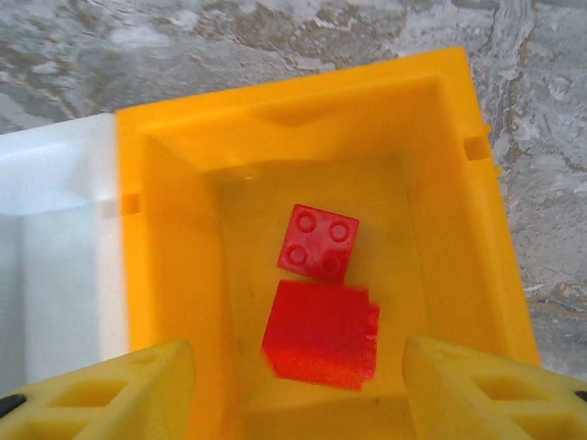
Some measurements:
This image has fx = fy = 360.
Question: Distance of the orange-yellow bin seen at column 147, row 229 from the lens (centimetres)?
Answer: 11.7 centimeters

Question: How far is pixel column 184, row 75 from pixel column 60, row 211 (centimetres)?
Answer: 10.7 centimeters

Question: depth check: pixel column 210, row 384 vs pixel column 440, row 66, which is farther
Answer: pixel column 210, row 384

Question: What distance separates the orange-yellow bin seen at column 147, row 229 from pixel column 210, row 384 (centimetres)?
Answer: 7.1 centimeters

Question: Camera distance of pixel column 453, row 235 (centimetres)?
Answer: 12.4 centimeters

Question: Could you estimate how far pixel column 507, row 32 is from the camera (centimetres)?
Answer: 19.0 centimeters

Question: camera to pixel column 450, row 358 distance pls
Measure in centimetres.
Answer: 7.6 centimeters

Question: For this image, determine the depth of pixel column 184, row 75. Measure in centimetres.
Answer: 21.0 centimeters

